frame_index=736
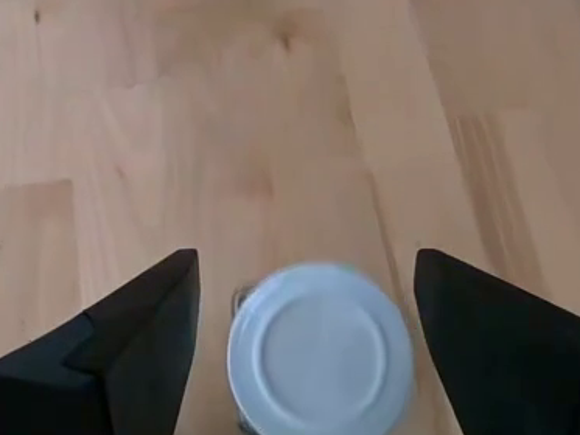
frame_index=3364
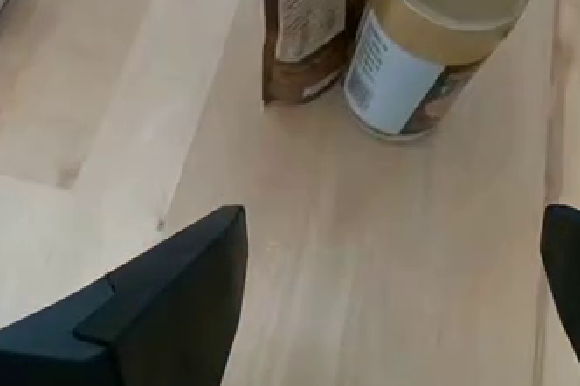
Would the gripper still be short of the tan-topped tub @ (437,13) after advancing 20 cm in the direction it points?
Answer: nope
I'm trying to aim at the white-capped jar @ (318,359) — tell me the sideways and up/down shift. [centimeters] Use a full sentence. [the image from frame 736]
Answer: The alignment correction needed for the white-capped jar @ (318,359) in the gripper's own frame is 0.4 cm right and 2.2 cm down.
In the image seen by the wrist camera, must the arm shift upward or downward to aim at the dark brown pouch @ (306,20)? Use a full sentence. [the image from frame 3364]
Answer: To aim directly at the dark brown pouch @ (306,20), the end effector must shift, in its own camera frame, up.
